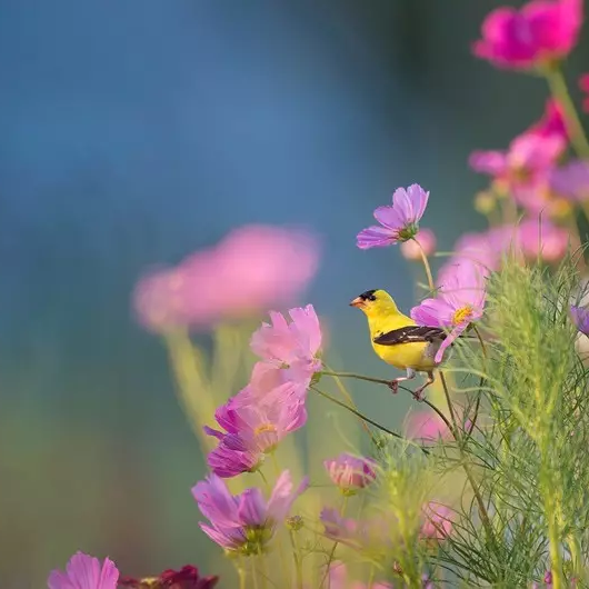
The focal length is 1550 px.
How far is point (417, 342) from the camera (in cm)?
114.2
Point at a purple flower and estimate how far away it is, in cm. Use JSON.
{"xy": [245, 512], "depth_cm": 113.4}
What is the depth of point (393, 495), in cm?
108.3
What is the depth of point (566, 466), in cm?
112.2
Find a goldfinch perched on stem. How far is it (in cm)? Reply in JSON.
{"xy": [400, 338], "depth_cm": 115.4}
